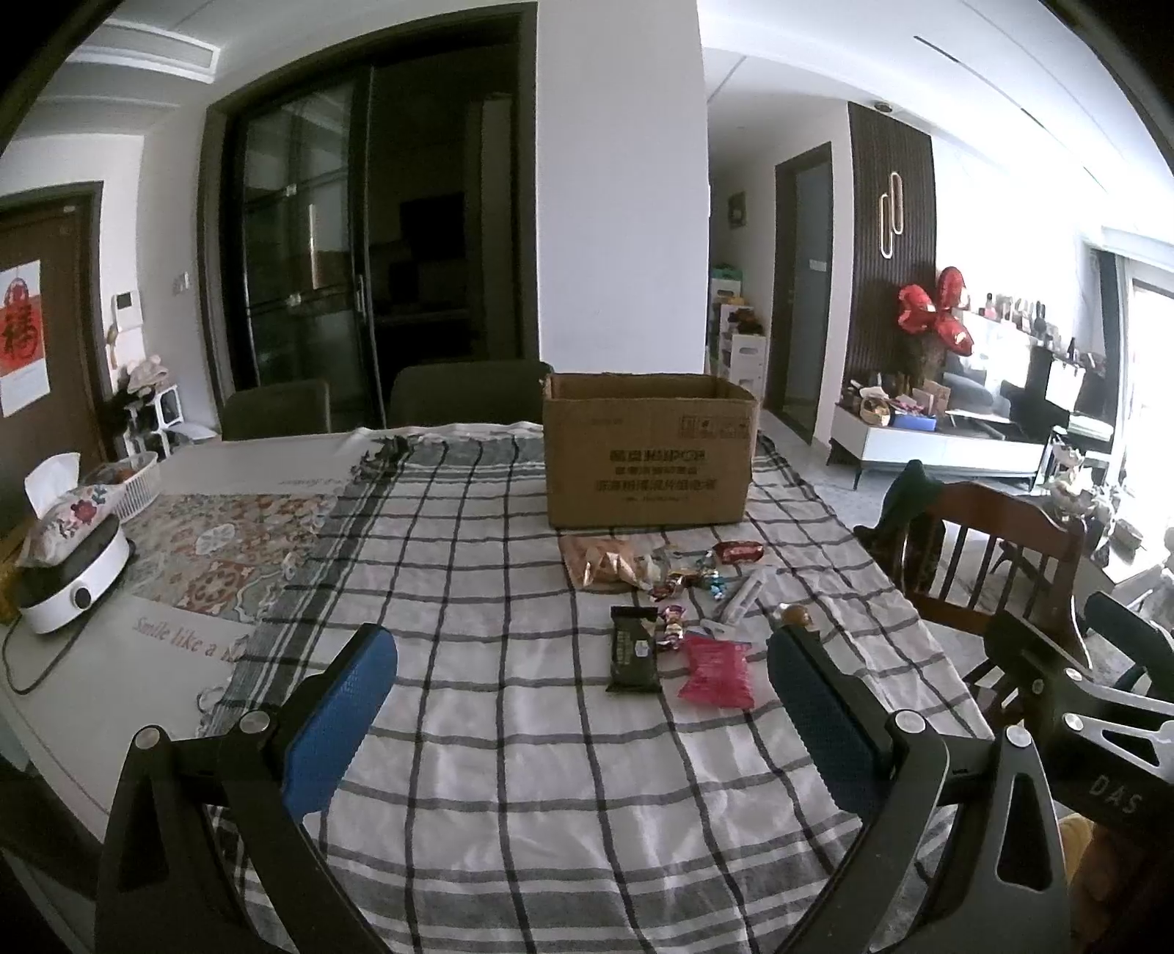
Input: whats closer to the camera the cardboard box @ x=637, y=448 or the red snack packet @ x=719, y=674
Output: the red snack packet
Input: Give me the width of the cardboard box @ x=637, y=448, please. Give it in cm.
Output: 22.6 cm
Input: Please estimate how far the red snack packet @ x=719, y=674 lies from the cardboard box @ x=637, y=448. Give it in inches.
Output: 9.8 in
